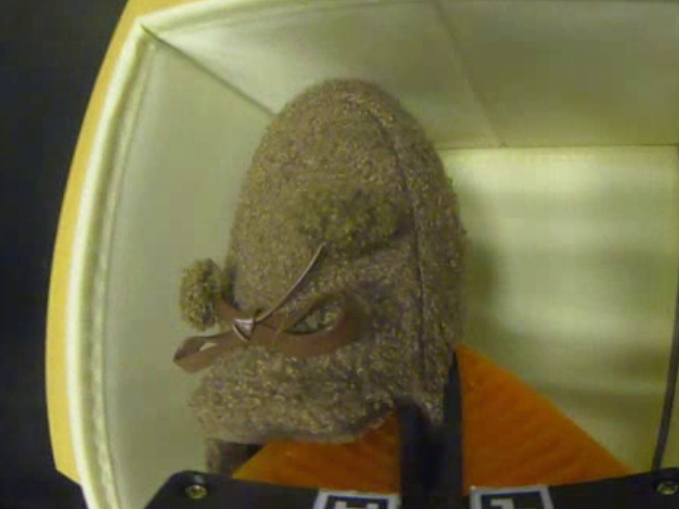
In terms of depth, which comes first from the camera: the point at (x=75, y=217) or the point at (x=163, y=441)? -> the point at (x=163, y=441)
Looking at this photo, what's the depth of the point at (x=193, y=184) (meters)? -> approximately 0.192 m
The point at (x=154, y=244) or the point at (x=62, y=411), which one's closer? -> the point at (x=154, y=244)
